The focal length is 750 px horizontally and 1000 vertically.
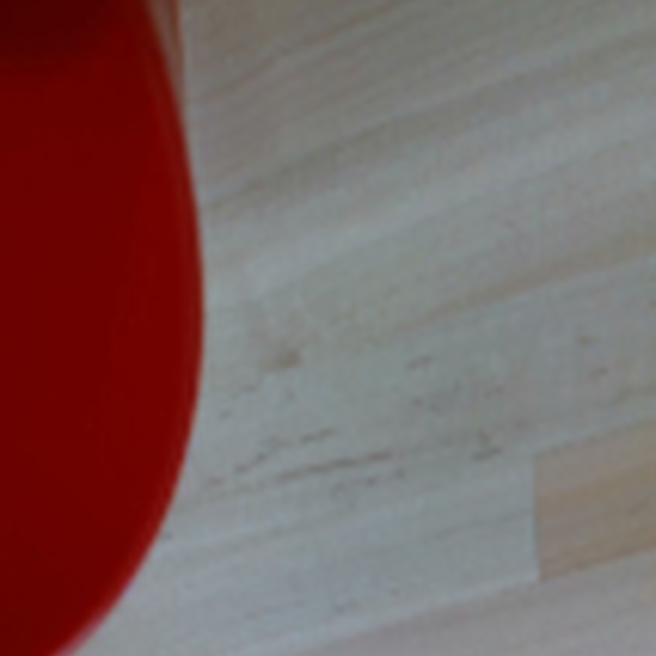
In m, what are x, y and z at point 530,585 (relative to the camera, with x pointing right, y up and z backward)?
(0.053, -0.050, -0.197)

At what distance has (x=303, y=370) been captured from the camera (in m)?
0.16

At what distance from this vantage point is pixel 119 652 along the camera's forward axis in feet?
0.65

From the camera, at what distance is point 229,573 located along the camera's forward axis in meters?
0.19

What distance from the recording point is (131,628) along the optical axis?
7.62 inches

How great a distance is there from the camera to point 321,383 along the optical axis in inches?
6.47

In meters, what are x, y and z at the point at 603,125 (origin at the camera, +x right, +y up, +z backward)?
(0.052, 0.029, -0.143)

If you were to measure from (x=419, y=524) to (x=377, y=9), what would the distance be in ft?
0.31

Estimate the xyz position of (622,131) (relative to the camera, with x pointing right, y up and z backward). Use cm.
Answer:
(5.6, 2.8, -14.4)

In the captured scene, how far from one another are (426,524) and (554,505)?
0.105 ft

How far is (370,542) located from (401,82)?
8.8 centimetres

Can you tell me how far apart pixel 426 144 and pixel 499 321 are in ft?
0.12

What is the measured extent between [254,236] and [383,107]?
0.03m

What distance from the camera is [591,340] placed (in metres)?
0.17

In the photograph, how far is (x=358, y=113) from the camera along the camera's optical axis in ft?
0.46

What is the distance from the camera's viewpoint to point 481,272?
0.15m

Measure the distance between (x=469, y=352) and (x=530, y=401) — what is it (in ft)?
0.06

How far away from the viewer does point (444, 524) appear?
0.18 m
